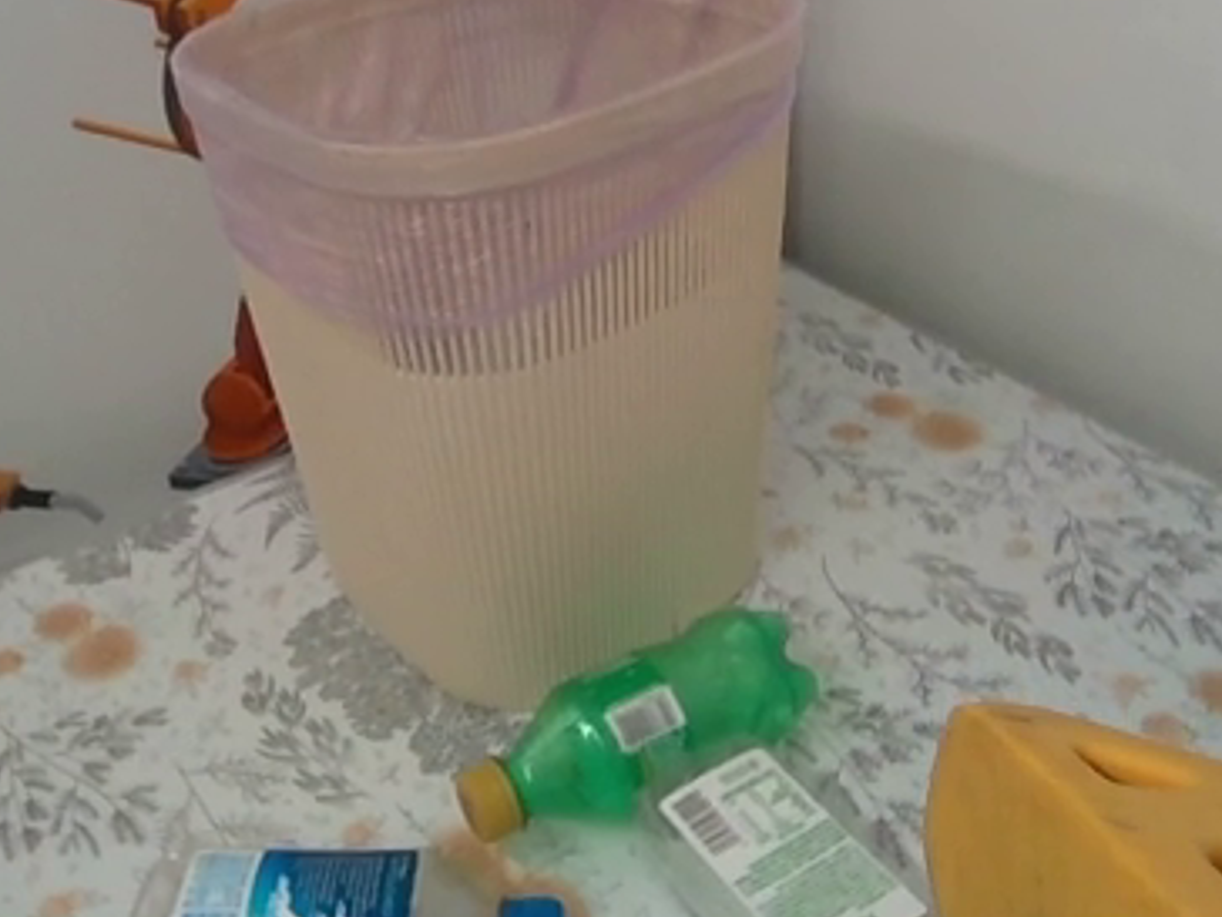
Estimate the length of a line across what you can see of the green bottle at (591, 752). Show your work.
Real size ≈ 15.4 cm
Opposite edges: (468, 815), (787, 655)
Size in the image = sqrt((787 - 468)^2 + (815 - 655)^2) = 357 px
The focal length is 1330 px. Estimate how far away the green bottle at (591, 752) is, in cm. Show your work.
Distance = focal length * real size / size in the image = 1330 * 15.4 / 357 = 57.4 cm
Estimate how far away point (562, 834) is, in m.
0.56
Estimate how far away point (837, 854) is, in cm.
49.4
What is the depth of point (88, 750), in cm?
64.3
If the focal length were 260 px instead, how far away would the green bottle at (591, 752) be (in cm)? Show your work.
Distance = focal length * real size / size in the image = 260 * 15.4 / 357 = 11.2 cm
